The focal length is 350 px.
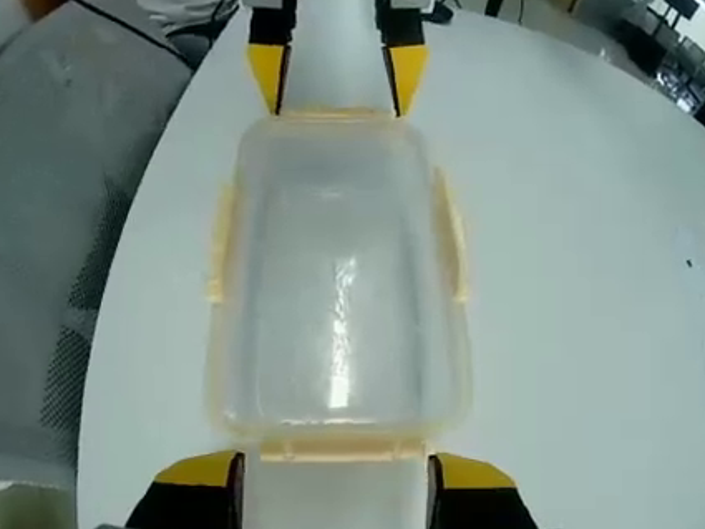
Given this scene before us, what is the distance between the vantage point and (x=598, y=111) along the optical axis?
37.9cm

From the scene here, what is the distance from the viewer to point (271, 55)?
16.8 centimetres

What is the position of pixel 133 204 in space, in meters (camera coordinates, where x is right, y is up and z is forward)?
(-0.178, 0.052, 0.243)

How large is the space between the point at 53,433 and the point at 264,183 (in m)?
0.245

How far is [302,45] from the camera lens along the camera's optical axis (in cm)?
36.4

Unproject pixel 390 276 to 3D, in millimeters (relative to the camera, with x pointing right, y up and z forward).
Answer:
(25, -8, 232)

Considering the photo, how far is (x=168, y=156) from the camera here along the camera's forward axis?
268 millimetres

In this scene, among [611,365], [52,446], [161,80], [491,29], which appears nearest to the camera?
[52,446]

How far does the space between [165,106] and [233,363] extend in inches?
11.20

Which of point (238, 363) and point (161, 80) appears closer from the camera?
point (238, 363)

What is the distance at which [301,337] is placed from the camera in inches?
8.20

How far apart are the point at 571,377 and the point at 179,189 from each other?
0.332m

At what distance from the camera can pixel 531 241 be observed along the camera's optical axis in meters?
0.257

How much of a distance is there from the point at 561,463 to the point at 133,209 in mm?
375

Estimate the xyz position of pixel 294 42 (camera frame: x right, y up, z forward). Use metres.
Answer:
(-0.067, 0.279, 0.369)

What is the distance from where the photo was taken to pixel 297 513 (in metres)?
0.160

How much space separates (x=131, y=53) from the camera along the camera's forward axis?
0.261 m

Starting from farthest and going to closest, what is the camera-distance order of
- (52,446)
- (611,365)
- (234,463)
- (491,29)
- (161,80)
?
(491,29) → (161,80) → (611,365) → (52,446) → (234,463)

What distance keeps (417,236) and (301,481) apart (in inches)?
7.06

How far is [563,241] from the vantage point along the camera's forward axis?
261 mm

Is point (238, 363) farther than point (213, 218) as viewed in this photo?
No

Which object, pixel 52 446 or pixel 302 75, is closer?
pixel 52 446

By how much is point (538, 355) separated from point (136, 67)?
0.446 m
